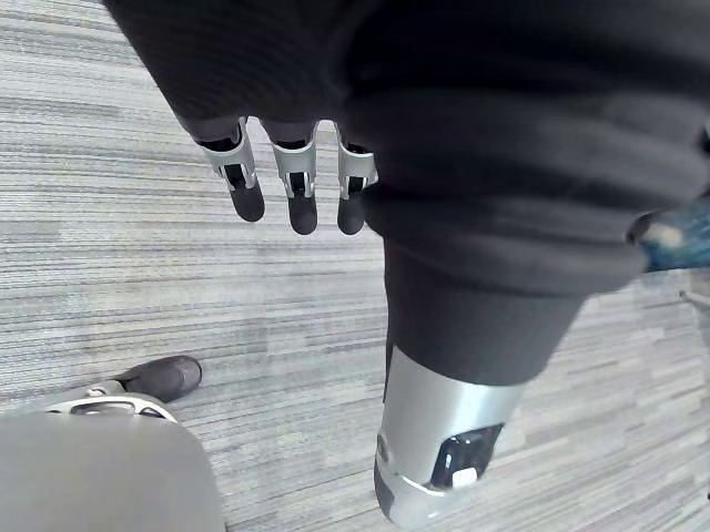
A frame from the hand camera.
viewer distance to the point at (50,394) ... 46.8 cm
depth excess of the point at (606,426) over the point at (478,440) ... 82.8 cm
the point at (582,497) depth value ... 84.0 cm
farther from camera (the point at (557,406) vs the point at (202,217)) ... the point at (557,406)
